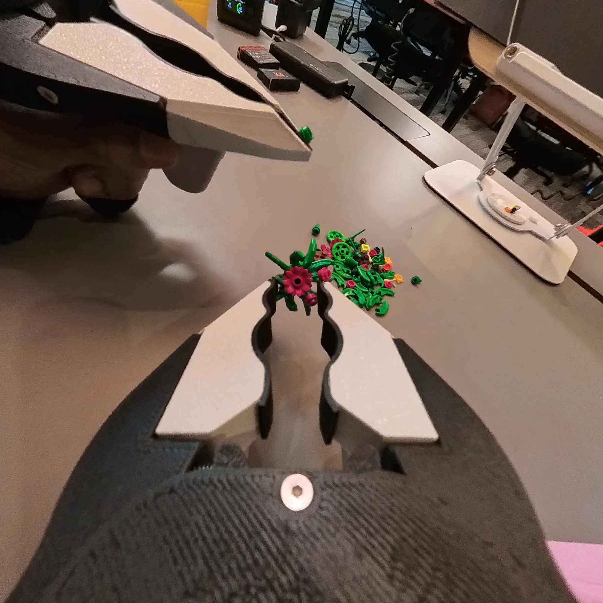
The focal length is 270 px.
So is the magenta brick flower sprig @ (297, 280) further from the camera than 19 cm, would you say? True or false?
false
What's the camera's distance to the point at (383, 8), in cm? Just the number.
146
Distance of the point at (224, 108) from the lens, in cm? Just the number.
11
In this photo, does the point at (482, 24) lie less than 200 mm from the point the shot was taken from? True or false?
false
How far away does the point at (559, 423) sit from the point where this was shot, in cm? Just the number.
22
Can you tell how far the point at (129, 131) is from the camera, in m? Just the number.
0.12
